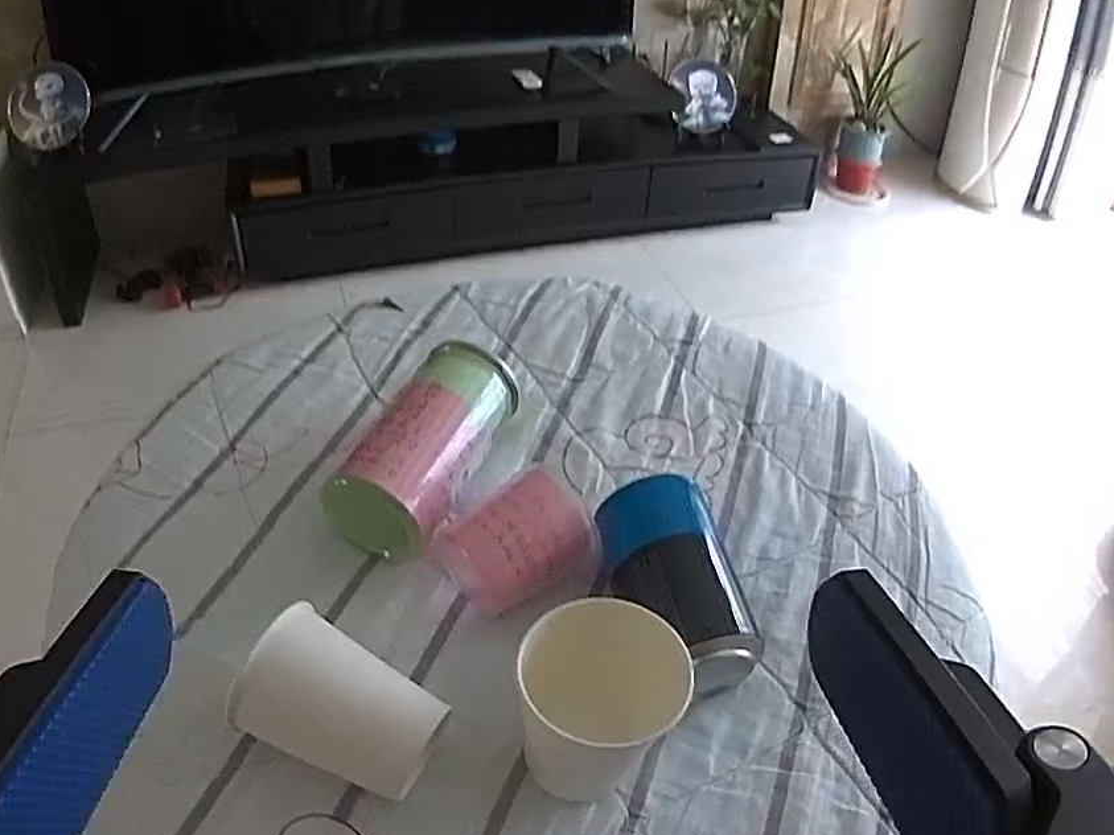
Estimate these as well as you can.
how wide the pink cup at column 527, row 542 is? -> Roughly 8 centimeters.
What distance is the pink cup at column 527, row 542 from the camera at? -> Roughly 41 centimeters.
